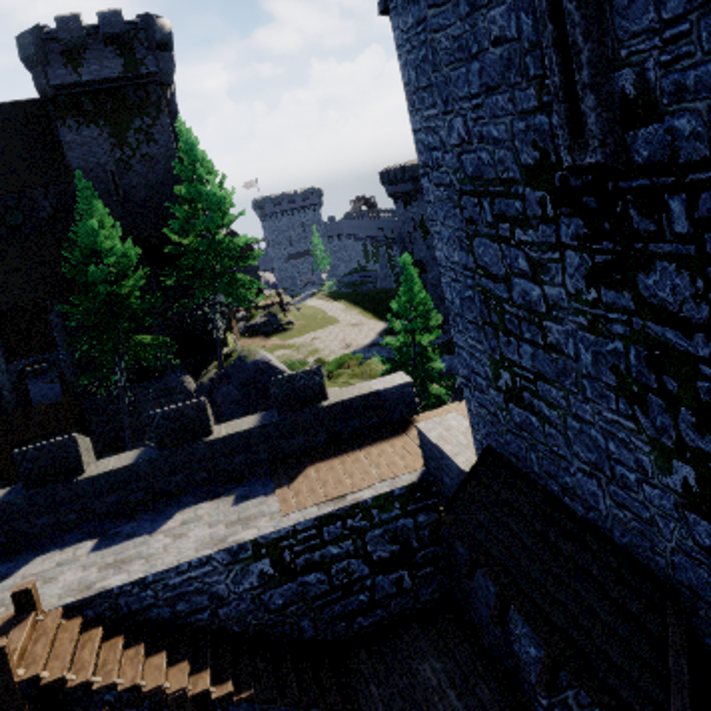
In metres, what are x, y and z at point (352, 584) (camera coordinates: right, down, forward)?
(0.01, 4.61, 14.43)

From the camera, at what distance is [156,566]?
13.6m

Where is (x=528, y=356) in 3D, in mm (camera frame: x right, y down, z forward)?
(2283, -34, 8357)

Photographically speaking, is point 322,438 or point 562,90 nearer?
point 562,90

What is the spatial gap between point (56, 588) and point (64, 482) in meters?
3.03

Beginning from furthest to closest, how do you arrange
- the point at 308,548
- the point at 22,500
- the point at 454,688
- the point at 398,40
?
the point at 22,500 → the point at 308,548 → the point at 454,688 → the point at 398,40

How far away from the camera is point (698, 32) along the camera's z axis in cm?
411

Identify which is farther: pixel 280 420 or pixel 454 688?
pixel 280 420

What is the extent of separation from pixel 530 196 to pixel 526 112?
3.17ft

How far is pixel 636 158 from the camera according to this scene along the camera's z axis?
16.9ft

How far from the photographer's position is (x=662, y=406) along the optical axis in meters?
5.94

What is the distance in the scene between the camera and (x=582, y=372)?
23.5 ft

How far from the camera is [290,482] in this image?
51.5 feet

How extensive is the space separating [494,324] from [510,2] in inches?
173

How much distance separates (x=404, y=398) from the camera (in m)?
17.7

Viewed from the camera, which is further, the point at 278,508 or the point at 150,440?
the point at 150,440

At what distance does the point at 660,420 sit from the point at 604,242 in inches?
69.0

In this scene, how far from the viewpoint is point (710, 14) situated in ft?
13.0

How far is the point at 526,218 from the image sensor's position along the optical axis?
7305mm

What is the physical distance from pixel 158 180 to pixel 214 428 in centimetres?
2492

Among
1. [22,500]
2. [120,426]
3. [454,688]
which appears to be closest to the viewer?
[454,688]

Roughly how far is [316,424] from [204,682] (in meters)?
6.42

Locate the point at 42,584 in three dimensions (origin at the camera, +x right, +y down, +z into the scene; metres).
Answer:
(-6.10, 4.32, 14.06)
